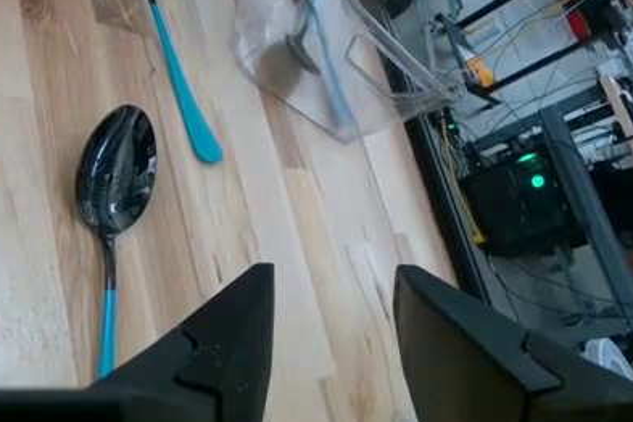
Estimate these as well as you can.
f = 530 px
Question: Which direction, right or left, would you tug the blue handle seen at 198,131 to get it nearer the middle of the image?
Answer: right

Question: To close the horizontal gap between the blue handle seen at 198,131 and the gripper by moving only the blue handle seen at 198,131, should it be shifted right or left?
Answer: right

